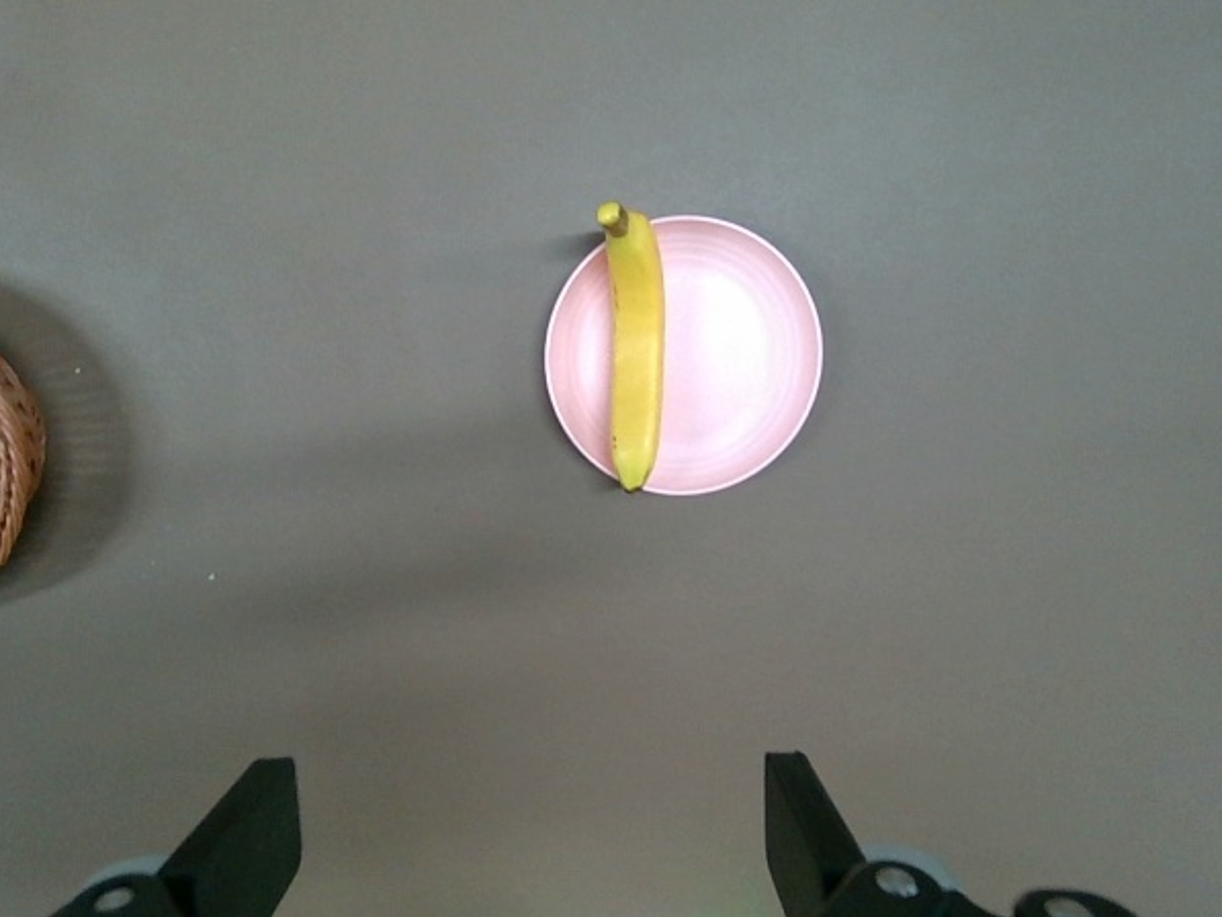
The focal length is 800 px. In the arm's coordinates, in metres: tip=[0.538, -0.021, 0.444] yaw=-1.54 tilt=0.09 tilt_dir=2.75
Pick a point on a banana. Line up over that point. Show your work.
Banana: pixel (631, 238)
Spot straight below the gripper: (585, 444)
Gap right in the image ≈ 0.032 m
Gap up in the image ≈ 0.140 m
Image right, in the arm's axes = (cos(yaw), sin(yaw)) = (cos(-1.54), sin(-1.54)) = (0.031, -1.000)
Image up, in the arm's axes = (-sin(yaw), cos(yaw)) = (1.000, 0.031)
Move = gap right × image right + gap up × image up = 0.032 × (0.031, -1.000) + 0.140 × (1.000, 0.031) = (0.141, -0.028) m
Goal = tip + move = (0.538, -0.021) + (0.141, -0.028) = (0.679, -0.049) m
Distance to move = √(0.141² + (-0.028)²) = 0.144 m
Lined up before moving (within 0.02 m)? 0.144 ≥ 0.02, so no
